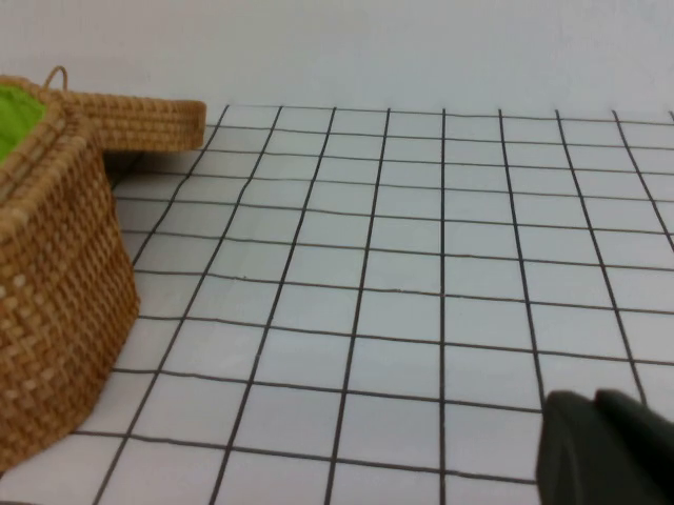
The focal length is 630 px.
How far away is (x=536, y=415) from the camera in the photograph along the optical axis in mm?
286

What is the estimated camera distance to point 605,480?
0.278ft

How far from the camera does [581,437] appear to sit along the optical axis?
95mm

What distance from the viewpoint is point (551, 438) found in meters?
0.11

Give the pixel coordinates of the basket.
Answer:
(53,285)

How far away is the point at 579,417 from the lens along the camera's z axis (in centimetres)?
10.2
